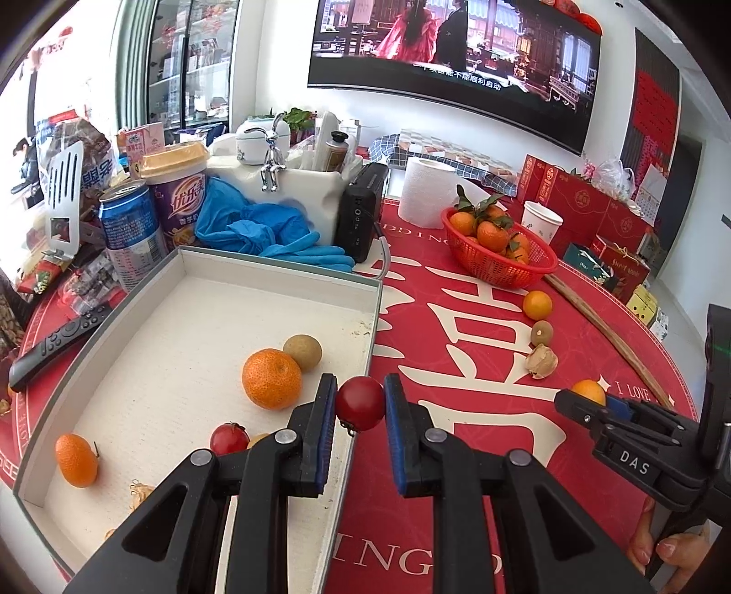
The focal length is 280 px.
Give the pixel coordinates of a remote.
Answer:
(60, 343)

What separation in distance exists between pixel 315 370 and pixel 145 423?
0.13 m

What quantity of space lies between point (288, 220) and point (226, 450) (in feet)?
0.73

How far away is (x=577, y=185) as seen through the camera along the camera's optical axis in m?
0.98

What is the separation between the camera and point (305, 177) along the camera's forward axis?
25.2 centimetres

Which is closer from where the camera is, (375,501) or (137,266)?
(375,501)

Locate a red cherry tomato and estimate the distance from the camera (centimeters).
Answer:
(360, 403), 10.7 centimeters

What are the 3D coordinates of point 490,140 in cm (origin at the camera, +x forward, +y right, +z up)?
(141.0, 84.7, 110.0)

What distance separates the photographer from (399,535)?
0.12m

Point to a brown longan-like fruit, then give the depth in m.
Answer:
(303, 352), 0.180 m

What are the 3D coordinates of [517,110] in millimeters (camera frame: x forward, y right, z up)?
(1190, 984, 1247)

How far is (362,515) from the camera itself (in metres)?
0.13

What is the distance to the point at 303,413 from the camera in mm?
93

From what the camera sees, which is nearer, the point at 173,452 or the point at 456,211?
the point at 173,452

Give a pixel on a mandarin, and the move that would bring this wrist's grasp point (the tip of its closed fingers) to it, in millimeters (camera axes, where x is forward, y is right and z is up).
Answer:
[271, 378], offset (19, -49, -3)

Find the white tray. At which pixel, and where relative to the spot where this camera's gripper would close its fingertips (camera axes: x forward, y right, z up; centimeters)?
(183,320), offset (8.1, -15.3, 2.7)

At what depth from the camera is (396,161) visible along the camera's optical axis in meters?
1.35

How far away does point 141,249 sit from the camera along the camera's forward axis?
204 millimetres

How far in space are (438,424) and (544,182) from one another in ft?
4.95

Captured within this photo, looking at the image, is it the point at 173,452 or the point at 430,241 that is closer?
the point at 173,452

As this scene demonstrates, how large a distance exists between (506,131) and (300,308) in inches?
74.12

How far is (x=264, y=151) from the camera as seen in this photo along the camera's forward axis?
23.9 cm
